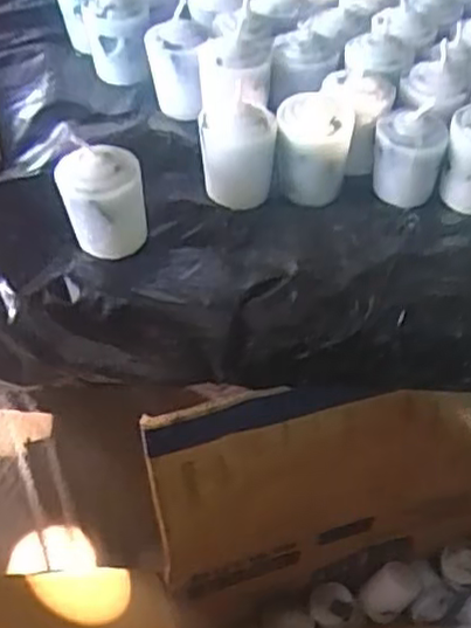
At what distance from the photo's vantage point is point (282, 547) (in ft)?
1.507

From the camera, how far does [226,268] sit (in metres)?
0.372

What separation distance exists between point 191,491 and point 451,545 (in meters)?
0.246

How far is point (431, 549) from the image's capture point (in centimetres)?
53.5

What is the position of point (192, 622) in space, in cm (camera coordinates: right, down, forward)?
(-3.1, 20.9, 47.4)

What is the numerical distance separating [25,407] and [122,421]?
5.5cm

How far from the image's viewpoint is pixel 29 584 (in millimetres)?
390

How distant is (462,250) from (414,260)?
2.7 centimetres

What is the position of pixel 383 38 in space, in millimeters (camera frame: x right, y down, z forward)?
(83, -144, 438)

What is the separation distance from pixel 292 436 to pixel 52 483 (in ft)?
0.473

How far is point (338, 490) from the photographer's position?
17.53 inches

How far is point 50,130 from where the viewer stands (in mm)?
455

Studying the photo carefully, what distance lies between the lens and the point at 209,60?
42.2 cm

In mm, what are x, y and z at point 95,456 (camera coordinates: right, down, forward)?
(-87, 91, 464)

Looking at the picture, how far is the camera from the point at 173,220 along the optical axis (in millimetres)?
400

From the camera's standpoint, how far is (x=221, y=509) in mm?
420

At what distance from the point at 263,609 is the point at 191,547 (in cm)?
11.0

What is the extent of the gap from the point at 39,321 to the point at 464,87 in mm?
252
